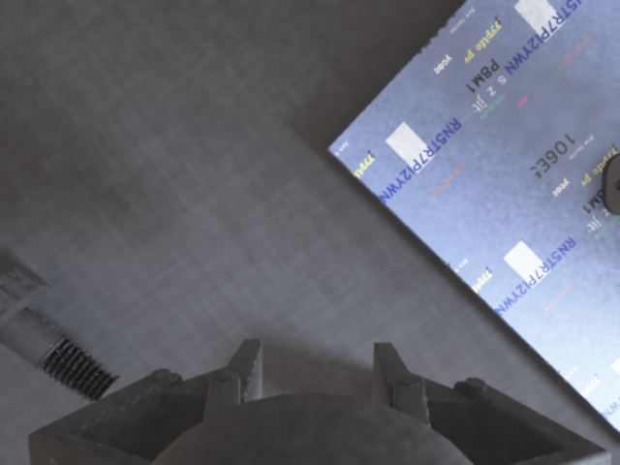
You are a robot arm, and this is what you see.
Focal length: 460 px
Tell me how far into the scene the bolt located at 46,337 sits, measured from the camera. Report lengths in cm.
17
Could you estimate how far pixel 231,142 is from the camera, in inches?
7
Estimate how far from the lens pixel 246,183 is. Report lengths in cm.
19
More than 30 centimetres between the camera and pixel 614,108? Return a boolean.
False
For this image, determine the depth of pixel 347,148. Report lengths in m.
0.17
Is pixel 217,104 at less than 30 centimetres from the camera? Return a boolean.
True
